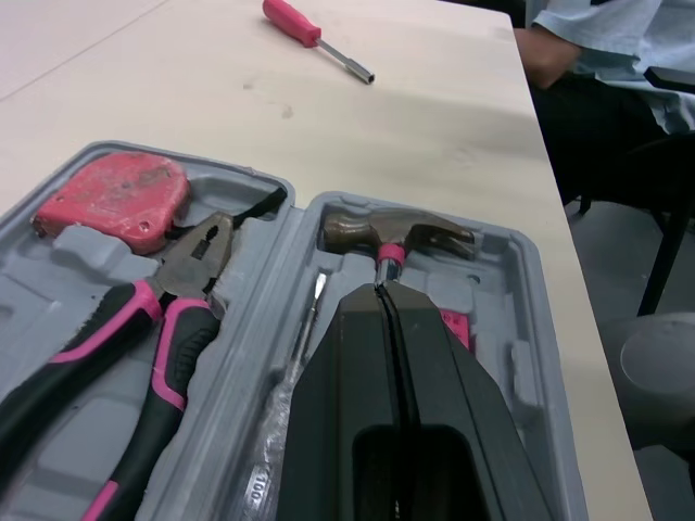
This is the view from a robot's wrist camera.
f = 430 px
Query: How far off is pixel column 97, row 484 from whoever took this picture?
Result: Roughly 131mm
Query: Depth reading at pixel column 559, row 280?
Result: Roughly 229mm
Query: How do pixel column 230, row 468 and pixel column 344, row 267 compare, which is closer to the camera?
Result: Pixel column 230, row 468
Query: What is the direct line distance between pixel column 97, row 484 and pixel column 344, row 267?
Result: Roughly 122mm
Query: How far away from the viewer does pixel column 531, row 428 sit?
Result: Roughly 160mm
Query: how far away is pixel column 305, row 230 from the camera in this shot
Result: Roughly 209mm
